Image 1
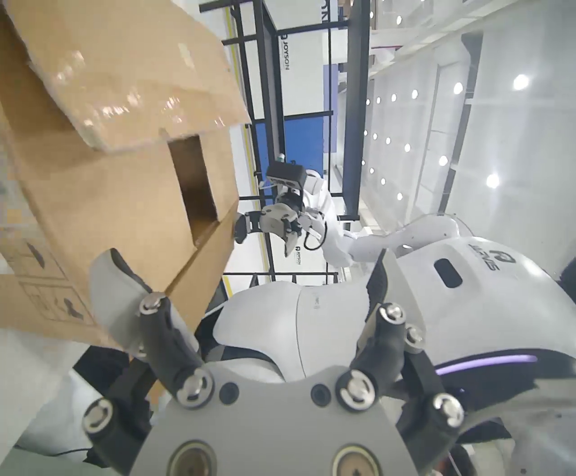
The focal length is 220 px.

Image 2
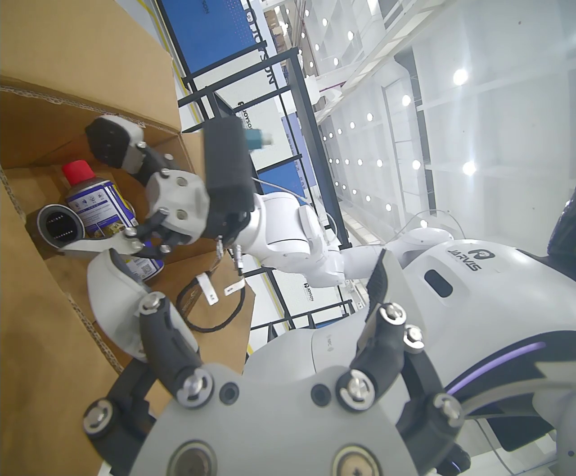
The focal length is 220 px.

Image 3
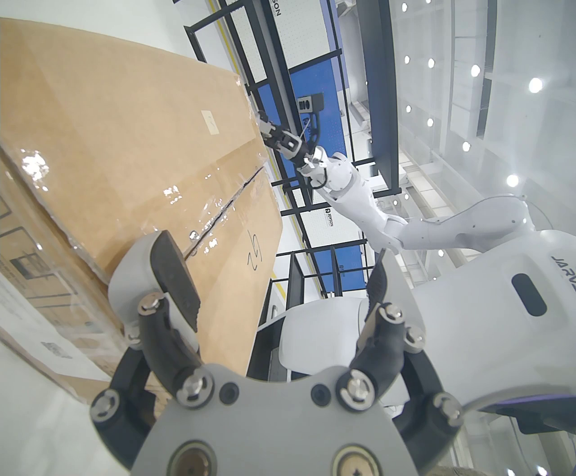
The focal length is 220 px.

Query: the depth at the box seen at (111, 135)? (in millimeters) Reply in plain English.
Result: I'd say 103 mm.
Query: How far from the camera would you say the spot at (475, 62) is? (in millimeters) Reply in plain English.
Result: 3613 mm or so.
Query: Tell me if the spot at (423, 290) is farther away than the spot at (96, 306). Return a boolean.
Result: True
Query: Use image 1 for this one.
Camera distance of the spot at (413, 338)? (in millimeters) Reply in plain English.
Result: Approximately 76 mm.
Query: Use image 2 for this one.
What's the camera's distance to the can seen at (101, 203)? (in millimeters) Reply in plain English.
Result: That's 284 mm.
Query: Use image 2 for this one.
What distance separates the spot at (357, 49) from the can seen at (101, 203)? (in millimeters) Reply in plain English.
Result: ~6638 mm
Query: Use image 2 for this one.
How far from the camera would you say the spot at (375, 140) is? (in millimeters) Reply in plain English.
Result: The spot at (375, 140) sits about 5762 mm away.
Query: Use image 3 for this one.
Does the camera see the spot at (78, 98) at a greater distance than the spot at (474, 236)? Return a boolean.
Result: False
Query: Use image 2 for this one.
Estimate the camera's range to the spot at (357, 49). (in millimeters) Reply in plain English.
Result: Looks like 4756 mm.
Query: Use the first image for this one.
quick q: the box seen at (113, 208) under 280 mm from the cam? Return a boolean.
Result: True
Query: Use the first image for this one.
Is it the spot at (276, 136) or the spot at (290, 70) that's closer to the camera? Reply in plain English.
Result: The spot at (276, 136), it seems.
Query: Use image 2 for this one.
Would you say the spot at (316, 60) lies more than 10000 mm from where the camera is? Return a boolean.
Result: False
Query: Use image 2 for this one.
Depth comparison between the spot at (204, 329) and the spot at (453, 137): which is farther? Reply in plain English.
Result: The spot at (453, 137) sits farther back.
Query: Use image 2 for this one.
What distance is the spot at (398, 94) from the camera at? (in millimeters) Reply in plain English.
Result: Approximately 4752 mm.
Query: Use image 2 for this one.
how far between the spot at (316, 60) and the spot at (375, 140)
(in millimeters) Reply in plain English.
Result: Looks like 2590 mm.
